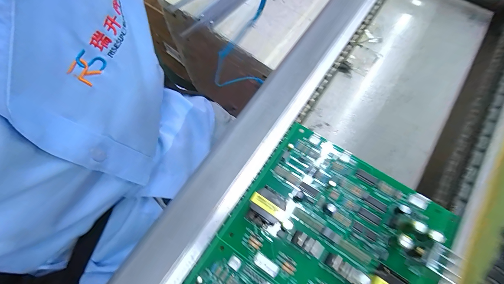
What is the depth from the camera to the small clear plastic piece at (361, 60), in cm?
40.3
